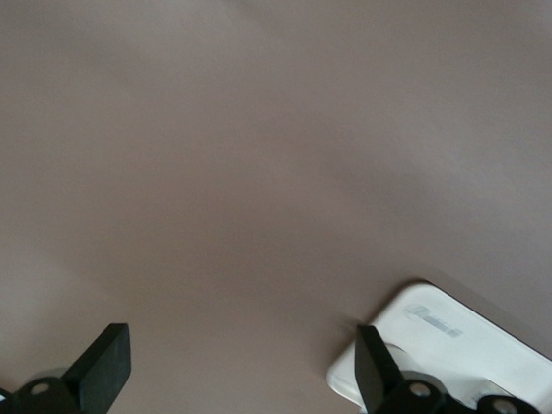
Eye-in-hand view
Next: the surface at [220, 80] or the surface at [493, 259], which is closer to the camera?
surface at [220, 80]

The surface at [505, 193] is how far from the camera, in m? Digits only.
0.484

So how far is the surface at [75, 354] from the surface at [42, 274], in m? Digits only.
0.139

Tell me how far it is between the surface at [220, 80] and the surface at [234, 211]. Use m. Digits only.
0.162

